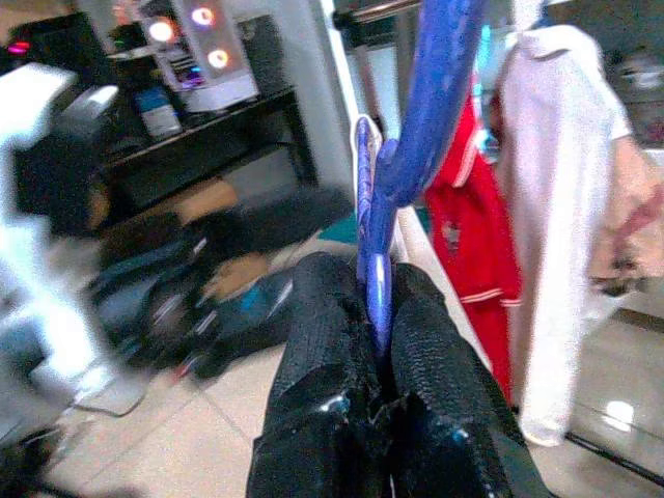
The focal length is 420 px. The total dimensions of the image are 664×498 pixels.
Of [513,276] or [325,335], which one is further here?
[513,276]

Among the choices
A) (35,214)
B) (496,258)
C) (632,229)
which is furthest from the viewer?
(496,258)

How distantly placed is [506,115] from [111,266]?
0.59 metres

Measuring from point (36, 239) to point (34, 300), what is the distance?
0.066 ft

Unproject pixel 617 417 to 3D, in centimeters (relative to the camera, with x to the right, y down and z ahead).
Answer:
(61.9, 37.0, 89.5)

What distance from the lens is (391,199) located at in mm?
64

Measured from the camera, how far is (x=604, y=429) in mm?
884

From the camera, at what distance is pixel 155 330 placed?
0.14 meters

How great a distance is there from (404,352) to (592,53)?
0.50 metres

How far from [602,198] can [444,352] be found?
48.6 centimetres

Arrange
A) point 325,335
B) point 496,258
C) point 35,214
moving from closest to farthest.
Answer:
1. point 325,335
2. point 35,214
3. point 496,258

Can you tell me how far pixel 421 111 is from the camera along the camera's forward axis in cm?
5.4

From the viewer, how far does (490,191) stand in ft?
1.66

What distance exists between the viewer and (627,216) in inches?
16.62

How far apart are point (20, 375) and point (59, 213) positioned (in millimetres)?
59

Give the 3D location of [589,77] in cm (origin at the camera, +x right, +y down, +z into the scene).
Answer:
(26.8, -17.3, 42.8)

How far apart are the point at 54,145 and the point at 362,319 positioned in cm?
10.1

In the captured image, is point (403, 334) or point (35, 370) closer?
point (403, 334)

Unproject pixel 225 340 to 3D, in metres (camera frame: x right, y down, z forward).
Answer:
(-0.037, 0.034, 0.148)

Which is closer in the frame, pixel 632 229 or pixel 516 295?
pixel 632 229

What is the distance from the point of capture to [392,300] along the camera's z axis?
7.7 cm

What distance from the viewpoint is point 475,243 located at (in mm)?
568

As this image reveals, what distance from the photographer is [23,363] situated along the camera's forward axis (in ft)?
0.45
